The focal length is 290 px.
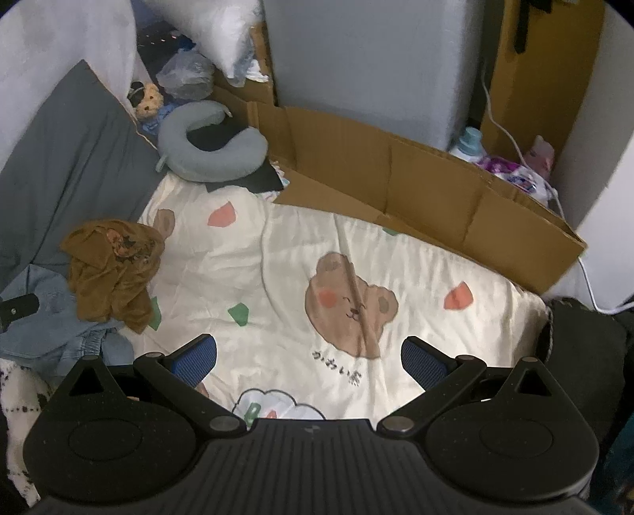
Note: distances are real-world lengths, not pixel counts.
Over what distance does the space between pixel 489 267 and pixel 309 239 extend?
0.427 metres

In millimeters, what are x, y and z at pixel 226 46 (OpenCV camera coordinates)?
(-212, -528, 532)

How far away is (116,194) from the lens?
23.97 inches

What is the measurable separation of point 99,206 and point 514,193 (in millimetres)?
935

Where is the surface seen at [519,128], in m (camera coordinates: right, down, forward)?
(0.566, -0.388, 0.607)

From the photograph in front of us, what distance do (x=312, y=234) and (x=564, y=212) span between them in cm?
59.4

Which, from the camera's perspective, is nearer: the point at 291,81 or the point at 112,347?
the point at 112,347

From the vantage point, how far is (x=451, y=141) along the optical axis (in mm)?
601

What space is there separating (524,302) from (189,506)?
0.686 m

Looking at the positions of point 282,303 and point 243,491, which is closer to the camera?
point 243,491

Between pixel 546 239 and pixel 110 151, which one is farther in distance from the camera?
pixel 110 151

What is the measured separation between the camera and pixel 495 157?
485mm

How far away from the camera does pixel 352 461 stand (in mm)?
45

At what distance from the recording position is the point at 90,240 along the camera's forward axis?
55.6 centimetres

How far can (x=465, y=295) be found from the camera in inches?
22.24

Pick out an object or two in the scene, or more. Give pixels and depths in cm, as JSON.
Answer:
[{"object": "cream bear-print sheet", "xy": [277, 277], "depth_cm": 62.1}]

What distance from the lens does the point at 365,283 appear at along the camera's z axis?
0.602 m

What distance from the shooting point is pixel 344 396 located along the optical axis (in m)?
0.486
